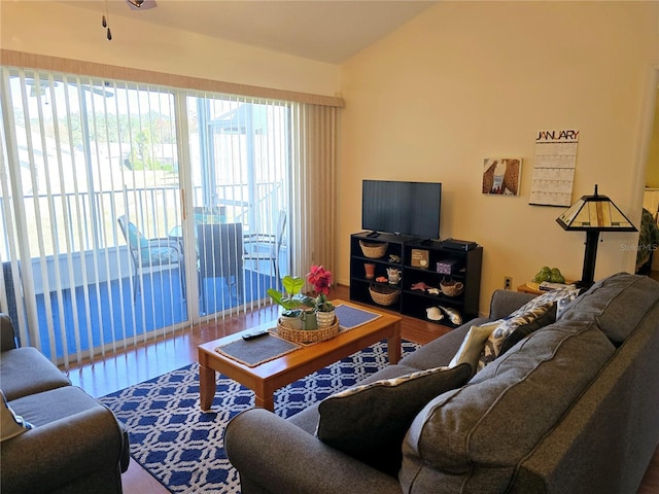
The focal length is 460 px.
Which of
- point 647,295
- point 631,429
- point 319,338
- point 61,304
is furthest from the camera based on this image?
point 61,304

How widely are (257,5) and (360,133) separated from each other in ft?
5.79

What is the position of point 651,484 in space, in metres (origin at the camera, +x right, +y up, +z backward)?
(1.46, -1.07, -2.10)

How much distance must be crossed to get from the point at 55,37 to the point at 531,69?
3.43 m

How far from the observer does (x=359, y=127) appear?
4895mm

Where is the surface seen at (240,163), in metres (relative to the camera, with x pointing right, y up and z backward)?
(-0.79, 0.74, -4.11)

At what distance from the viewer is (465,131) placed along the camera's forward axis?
4.12 meters

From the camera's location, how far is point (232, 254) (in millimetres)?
4215

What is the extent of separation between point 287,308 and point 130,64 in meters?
2.10

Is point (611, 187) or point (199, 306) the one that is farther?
point (199, 306)

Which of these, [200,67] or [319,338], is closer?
[319,338]

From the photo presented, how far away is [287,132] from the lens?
4.54 metres

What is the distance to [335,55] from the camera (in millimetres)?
4652

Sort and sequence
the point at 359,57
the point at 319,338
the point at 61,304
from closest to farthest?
the point at 319,338, the point at 61,304, the point at 359,57

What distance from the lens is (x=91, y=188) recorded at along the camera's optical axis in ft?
10.4

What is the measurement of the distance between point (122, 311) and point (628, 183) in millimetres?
3855

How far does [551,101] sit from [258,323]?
3035mm

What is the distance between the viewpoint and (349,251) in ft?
17.1

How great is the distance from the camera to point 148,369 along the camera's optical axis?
322 cm

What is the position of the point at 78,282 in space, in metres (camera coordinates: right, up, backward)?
(-1.75, -0.25, -3.24)

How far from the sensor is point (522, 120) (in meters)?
3.79

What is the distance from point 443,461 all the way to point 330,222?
4185 mm

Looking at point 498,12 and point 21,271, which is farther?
point 498,12
